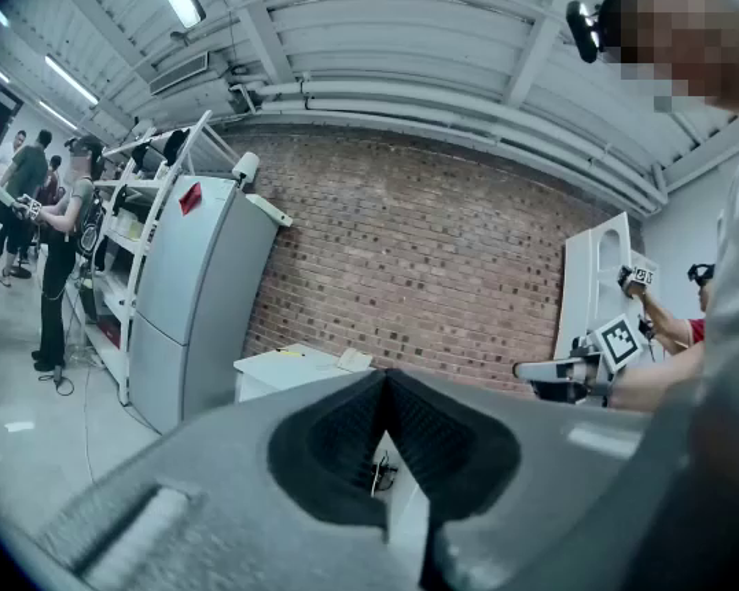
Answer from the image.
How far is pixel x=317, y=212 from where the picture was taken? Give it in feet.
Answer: The depth of pixel x=317, y=212 is 4.7 feet.
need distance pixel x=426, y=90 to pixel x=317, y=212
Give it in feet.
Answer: Pixel x=426, y=90 and pixel x=317, y=212 are 3.7 feet apart.
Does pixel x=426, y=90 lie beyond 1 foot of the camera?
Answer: Yep
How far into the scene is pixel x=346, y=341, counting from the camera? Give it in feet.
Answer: Relative to the camera, pixel x=346, y=341 sits at a depth of 4.5 feet.
